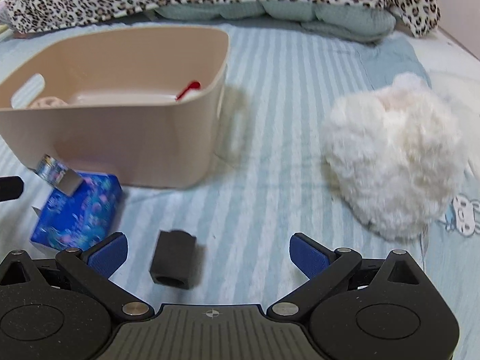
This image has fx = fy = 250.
If the robot picked up the small dark box seen at (174,250), would it need to carry it left or right to reach the fluffy white plush?
A. right B. left
A
Is the small dark box seen at (174,250) too wide for a parallel gripper with a 16 millimetres stroke?
A. Yes B. No
A
Which vertical direction in the image is the beige plastic bin seen at (120,121) from the small dark box seen at (174,250)? Select up or down.
A. down B. up
B
Which direction, right or left, would a robot push the beige plastic bin seen at (120,121) to get it to the fluffy white plush?
A. right B. left
A
Is the blue tissue pack on the right-hand or left-hand side of the small dark box seen at (174,250) in this picture?
A. left B. right
A
